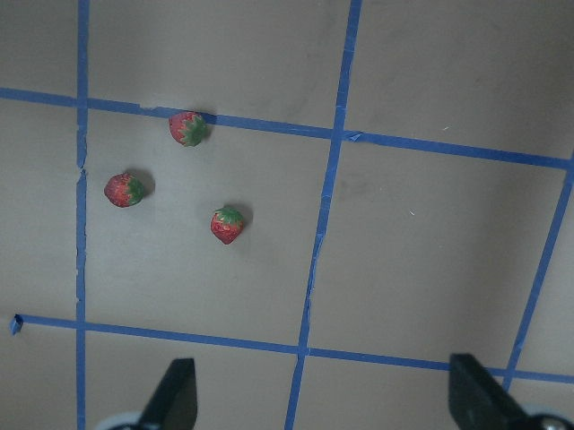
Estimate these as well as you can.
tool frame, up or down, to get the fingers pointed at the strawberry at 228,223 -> Up.
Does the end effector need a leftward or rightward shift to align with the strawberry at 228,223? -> Left.
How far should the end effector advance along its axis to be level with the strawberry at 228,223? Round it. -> 0.24 m.
